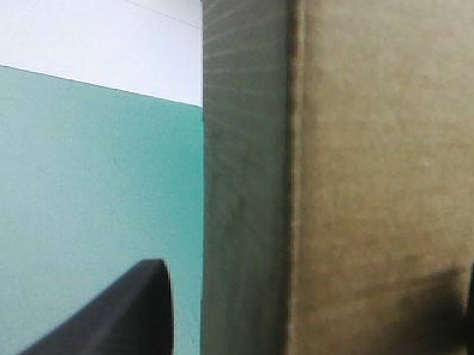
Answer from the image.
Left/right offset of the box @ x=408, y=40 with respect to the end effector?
Probably 15 millimetres right.
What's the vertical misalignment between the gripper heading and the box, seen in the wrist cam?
Estimate: 52 millimetres up.
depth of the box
That's 109 millimetres.
